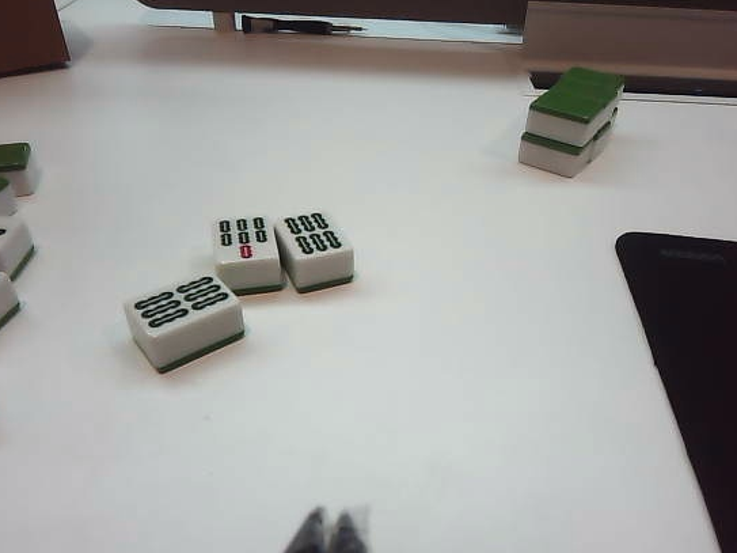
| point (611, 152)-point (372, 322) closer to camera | point (372, 322) |
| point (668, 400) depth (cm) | 27 |
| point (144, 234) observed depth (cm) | 37 |
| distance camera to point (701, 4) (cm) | 64 |
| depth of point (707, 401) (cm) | 27 |
